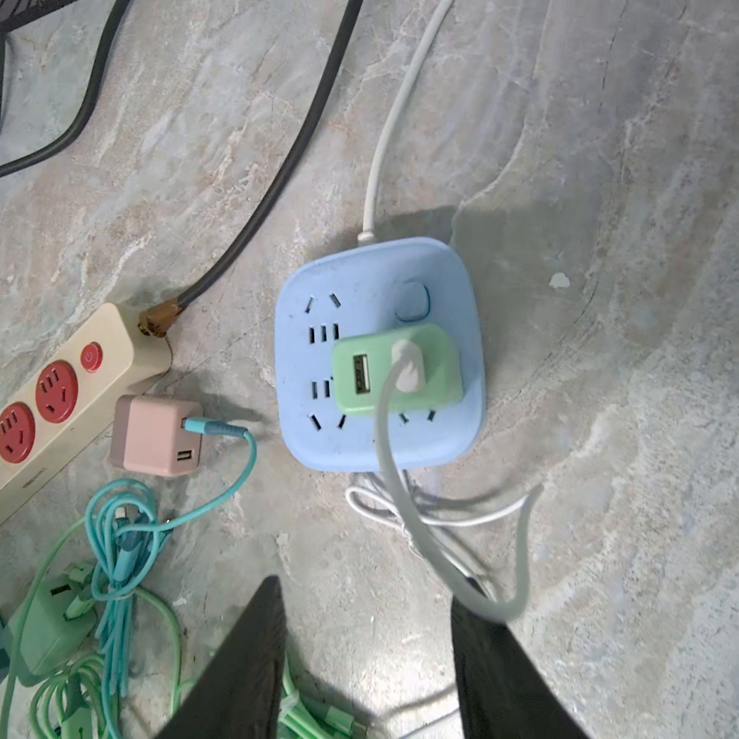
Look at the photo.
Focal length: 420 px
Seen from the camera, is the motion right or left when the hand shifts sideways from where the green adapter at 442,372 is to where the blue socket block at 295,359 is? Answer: left
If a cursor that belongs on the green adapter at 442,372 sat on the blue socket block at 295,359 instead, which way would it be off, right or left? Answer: left
